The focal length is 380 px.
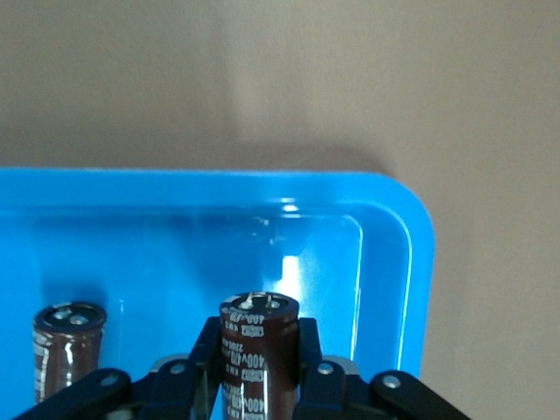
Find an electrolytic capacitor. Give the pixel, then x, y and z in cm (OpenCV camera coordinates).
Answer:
(257, 363), at (-0.7, 5.3, 13.0)

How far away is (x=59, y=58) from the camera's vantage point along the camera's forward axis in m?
0.16

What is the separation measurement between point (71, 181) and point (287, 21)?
0.377ft

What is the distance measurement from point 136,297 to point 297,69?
13.5 centimetres

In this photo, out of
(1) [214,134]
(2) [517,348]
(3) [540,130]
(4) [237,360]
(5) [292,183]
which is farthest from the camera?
(2) [517,348]

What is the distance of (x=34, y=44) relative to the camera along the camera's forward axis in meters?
0.16

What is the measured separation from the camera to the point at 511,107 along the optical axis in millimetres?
196

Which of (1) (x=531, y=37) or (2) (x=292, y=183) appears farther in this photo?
(1) (x=531, y=37)

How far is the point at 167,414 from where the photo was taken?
0.09m

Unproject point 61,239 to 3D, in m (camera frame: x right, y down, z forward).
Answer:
(-0.102, 0.014, 0.176)

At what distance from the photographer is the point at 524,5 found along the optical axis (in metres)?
0.18

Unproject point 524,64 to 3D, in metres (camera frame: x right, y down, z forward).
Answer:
(0.125, -0.075, 0.192)

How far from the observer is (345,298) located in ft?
0.67

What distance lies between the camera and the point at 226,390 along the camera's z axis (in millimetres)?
136

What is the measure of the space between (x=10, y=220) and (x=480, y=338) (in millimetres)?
257

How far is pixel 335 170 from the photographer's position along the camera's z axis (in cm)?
18.9

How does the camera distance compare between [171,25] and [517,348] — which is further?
[517,348]

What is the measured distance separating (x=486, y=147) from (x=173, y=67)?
0.16 metres
